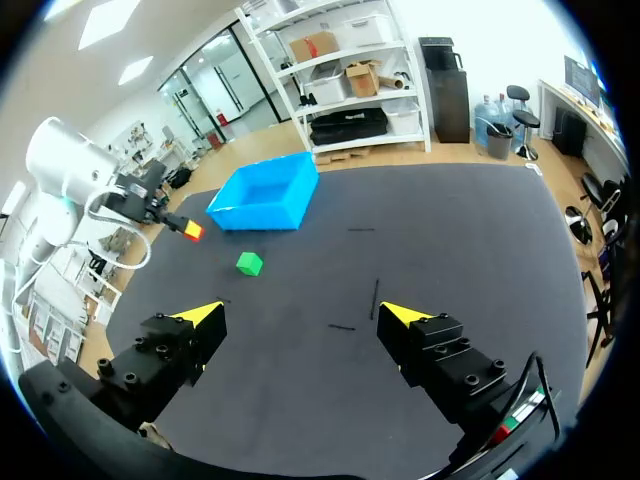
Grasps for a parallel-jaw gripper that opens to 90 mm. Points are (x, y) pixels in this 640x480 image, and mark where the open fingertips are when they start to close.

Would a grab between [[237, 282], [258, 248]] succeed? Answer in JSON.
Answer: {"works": true}

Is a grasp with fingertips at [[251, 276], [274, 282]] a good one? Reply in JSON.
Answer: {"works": false, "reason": "finger_hits_object"}

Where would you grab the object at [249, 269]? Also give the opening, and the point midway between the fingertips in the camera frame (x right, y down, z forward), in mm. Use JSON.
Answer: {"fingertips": [[245, 279], [258, 254]], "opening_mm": 55, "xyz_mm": [-104, 61, 374]}

